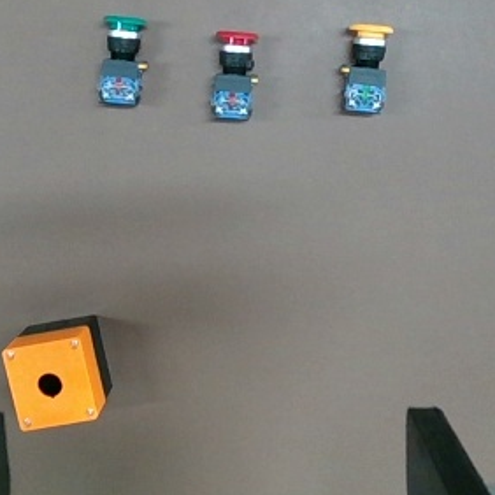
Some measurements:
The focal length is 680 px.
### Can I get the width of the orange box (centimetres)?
9 cm

